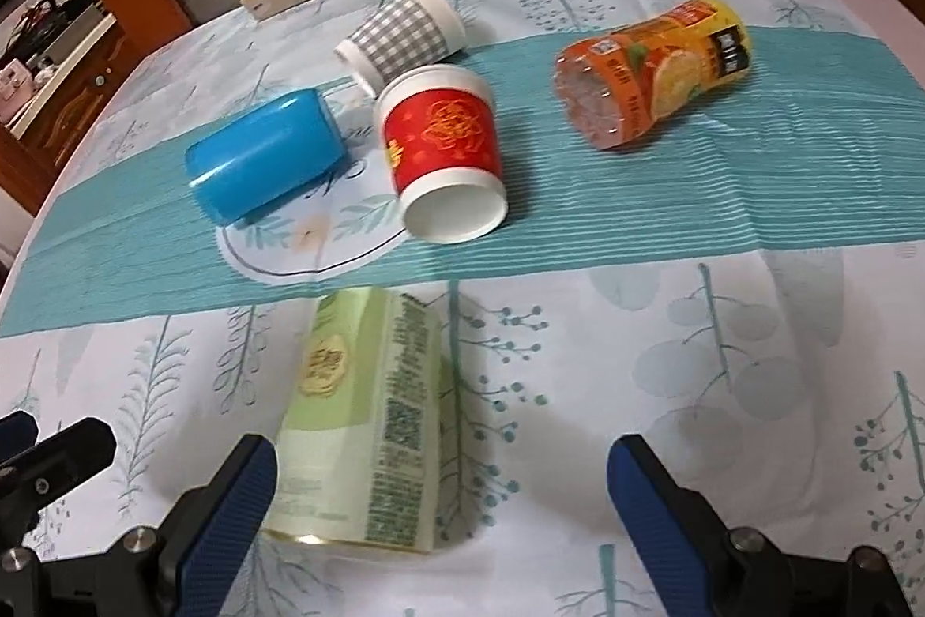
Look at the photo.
### How much jaw opening does the red paper cup at (438, 111) require in centimeters?
Around 5 cm across.

### Who's closer to the camera, the blue cup at (283, 143) or the orange juice bottle at (618, 82)?
The orange juice bottle, I think.

